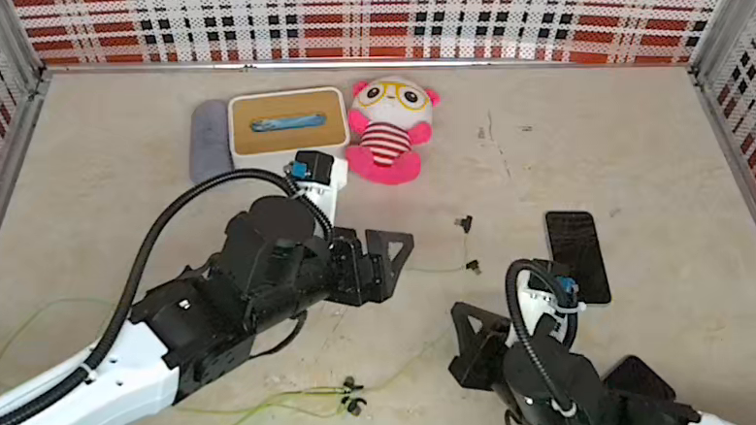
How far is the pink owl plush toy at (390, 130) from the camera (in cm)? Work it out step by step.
Actual size ≈ 12.3 cm
Opposite edges: (350, 126), (431, 133)
Apparent size = √((431 − 350)² + (133 − 126)²) = 81 px
Focal length ≈ 710 px
Distance = focal length × actual size / apparent size = 710 × 12.3 / 81 = 107.8 cm
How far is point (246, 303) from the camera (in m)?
0.568
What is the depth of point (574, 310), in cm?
68.2
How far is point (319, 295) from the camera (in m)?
0.656
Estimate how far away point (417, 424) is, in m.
0.861
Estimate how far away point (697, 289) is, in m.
0.968
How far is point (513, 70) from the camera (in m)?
1.286
